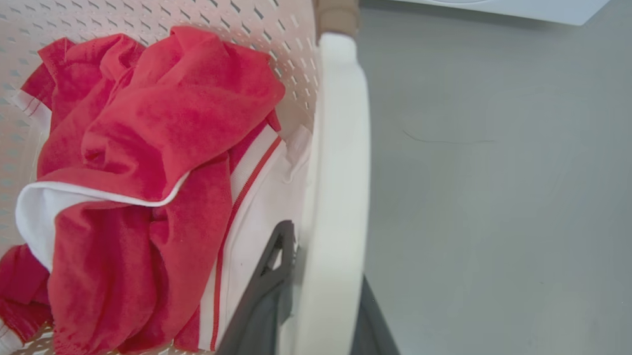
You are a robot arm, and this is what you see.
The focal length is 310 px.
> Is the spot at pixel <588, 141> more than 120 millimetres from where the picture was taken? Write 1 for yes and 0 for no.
1
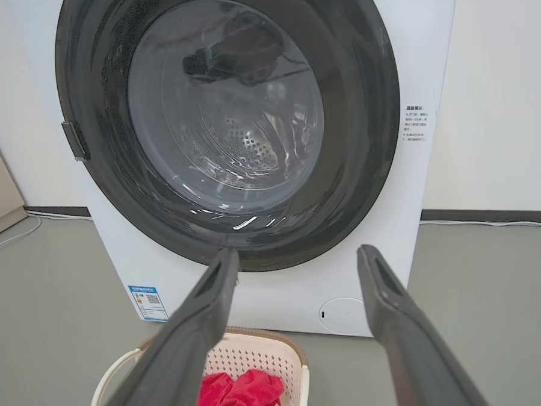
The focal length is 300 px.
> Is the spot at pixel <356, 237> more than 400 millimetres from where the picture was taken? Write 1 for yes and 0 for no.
1
